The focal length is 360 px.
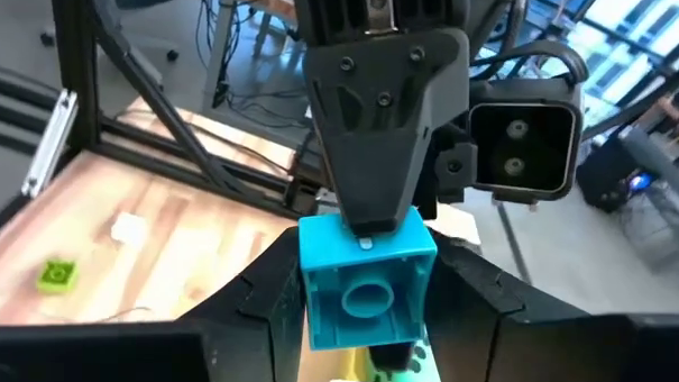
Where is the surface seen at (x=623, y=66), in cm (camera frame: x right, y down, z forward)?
(306.4, -133.8, 395.5)

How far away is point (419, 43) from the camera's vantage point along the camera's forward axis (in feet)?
0.392

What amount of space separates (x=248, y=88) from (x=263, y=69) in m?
0.294

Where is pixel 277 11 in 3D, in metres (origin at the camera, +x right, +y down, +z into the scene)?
(-0.238, -0.689, 1.385)

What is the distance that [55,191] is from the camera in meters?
0.508

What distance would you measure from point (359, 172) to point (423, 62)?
0.050 m

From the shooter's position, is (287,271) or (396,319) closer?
(287,271)

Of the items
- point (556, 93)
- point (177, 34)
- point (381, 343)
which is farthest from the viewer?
point (177, 34)

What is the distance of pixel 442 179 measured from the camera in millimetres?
171

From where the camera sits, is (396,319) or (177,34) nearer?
(396,319)

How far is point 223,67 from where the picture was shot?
1598 mm

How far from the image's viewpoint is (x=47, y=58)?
6.111ft

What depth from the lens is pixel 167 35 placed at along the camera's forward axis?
7.725 feet

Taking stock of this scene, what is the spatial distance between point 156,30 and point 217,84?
1118 millimetres

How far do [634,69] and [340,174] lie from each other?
5.067m

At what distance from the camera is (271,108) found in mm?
2117

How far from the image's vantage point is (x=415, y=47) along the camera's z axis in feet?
0.391
